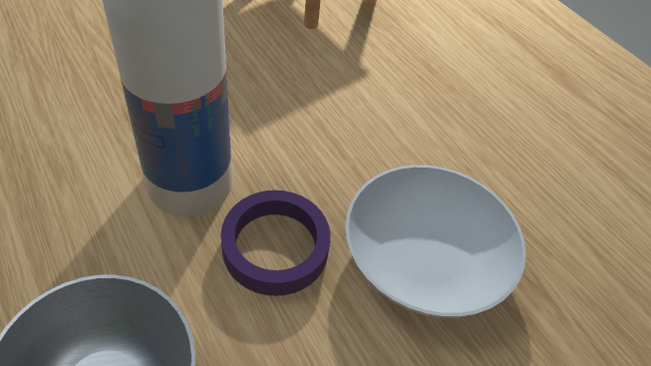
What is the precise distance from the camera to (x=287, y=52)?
2.455 feet

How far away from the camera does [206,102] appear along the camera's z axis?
0.478 metres

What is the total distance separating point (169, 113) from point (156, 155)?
60 mm

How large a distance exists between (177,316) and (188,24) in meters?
0.225

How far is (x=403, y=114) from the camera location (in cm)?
69.7

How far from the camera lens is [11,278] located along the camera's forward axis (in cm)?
52.5

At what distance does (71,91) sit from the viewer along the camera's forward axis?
0.675 metres

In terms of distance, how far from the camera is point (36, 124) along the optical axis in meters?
0.640

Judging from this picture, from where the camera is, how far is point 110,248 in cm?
55.3

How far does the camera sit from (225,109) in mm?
516

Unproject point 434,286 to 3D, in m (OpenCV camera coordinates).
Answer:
(0.098, 0.094, 0.556)

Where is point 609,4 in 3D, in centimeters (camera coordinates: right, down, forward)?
(105.8, -66.8, 230.2)

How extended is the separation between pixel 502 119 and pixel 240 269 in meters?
0.363

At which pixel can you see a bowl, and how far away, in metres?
[435,241], 0.587 metres

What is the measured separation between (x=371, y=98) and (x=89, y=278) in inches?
14.98
